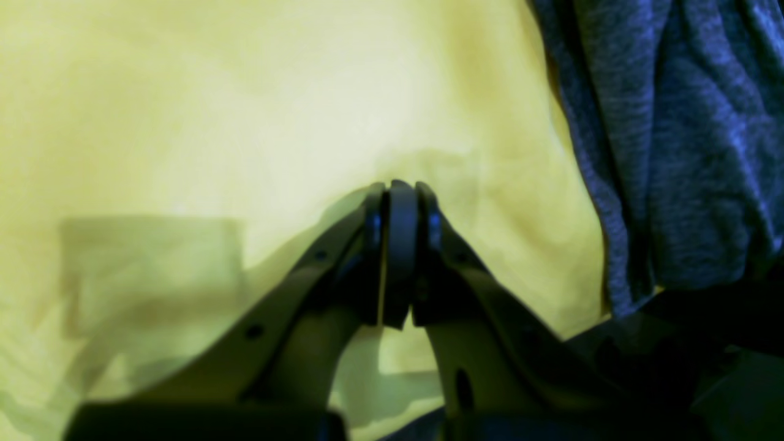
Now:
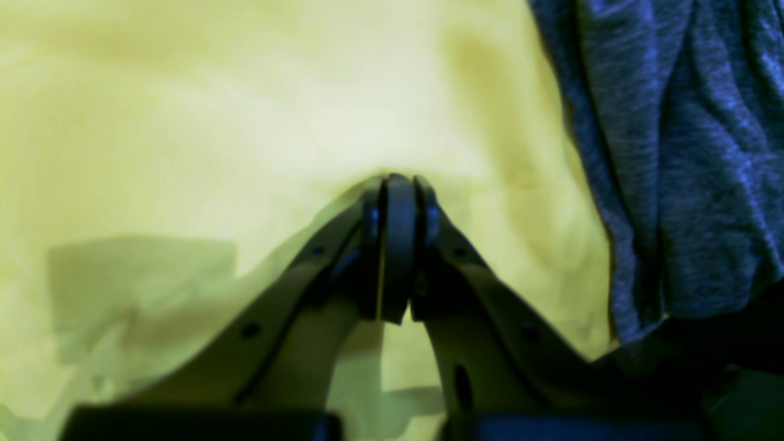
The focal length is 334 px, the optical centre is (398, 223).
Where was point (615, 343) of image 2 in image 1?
[607, 316]
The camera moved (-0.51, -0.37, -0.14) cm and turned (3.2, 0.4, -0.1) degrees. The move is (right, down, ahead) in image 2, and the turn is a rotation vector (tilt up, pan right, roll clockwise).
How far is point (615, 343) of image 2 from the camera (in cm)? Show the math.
Same point in image 1: (607, 316)
Lens distortion: small
Corrected for the turn = (607, 316) rotated by (-3.2, -0.4, 0.1) degrees = (607, 336)
Parallax in x = 607 - 615 = -8 px, too small to triangulate
Depth ≈ 18.7 cm
